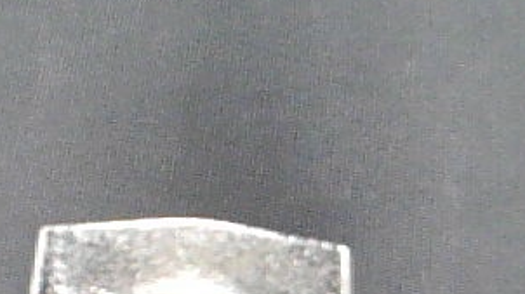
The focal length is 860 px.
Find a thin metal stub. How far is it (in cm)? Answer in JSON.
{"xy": [157, 270], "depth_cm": 13.0}
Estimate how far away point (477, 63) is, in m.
0.48
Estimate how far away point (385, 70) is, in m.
0.47
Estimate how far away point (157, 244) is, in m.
0.13
